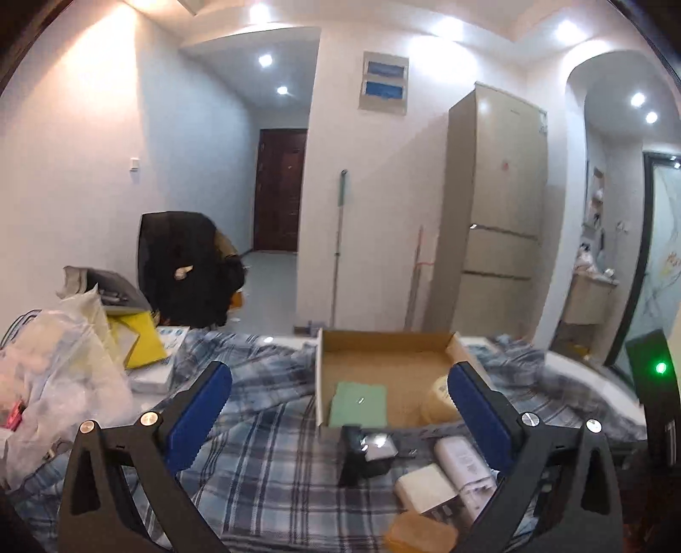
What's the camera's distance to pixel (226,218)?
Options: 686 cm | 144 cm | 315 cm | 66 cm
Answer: 315 cm
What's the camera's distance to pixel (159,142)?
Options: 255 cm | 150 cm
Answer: 150 cm
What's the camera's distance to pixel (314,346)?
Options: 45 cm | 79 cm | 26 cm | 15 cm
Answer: 45 cm
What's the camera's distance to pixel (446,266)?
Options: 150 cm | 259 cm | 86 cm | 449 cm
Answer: 150 cm
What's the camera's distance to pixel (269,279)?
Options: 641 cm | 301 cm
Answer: 301 cm
